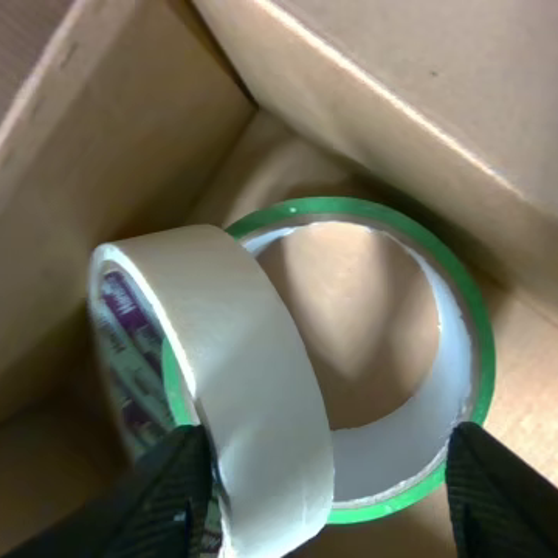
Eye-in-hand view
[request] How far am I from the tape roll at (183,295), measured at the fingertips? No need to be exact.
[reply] 4cm away.
